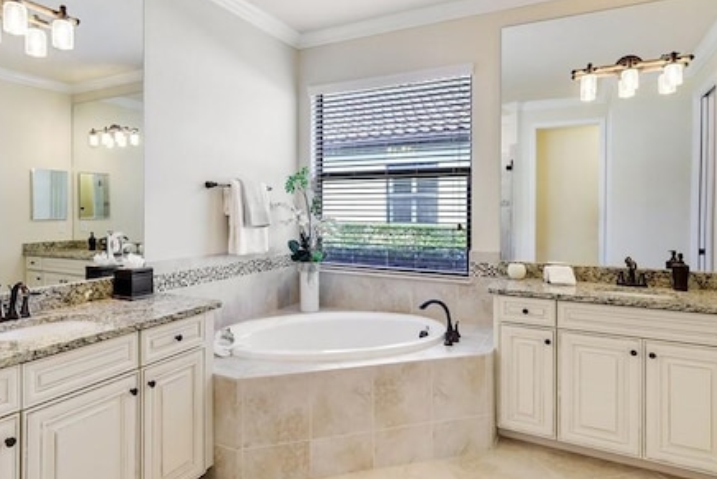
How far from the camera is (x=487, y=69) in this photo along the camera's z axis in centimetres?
328

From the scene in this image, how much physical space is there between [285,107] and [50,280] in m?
2.23

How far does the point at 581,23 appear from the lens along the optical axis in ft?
9.97

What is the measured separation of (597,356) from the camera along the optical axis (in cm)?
265

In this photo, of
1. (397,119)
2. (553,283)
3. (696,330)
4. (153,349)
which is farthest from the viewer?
(397,119)

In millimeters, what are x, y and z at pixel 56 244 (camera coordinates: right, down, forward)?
(-1403, 22, 2130)

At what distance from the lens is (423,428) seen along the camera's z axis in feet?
8.71

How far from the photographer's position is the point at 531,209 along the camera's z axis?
3.26 metres

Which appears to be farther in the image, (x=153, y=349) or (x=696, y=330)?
(x=696, y=330)

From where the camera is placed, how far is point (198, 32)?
285 cm

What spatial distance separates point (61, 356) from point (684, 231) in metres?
3.21

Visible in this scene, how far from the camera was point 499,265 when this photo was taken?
10.9ft

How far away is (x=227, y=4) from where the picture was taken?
120 inches

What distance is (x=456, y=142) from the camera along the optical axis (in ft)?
11.4

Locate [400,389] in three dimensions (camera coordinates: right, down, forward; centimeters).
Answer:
(21, 79, 261)

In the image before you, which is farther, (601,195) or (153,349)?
(601,195)

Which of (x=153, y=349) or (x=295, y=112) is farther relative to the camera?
(x=295, y=112)

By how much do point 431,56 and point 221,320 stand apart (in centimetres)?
232

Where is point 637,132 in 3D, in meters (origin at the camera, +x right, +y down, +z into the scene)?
(1.65, -0.64, 3.04)

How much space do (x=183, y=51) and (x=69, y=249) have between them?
132cm

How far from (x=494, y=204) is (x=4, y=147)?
9.14ft

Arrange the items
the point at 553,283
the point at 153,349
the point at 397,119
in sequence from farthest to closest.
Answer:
1. the point at 397,119
2. the point at 553,283
3. the point at 153,349

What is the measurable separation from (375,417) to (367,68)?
96.9 inches
